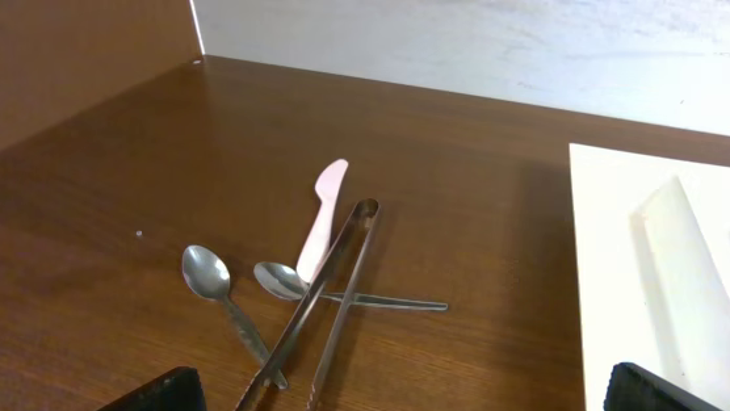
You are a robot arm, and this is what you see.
Tell me how much farther the gripper must advance to line up with the pale plastic knife. roughly 327mm
Are my finger tips less than 610mm off from the metal utensil at column 361, row 218? (yes/no) yes
Quick sanity check: is the spoon at column 204, row 268 closer than 150mm to the end effector tips? (yes/no) no
The gripper needs to line up with the pale plastic knife; what side-to-side move does that take? left: 77mm
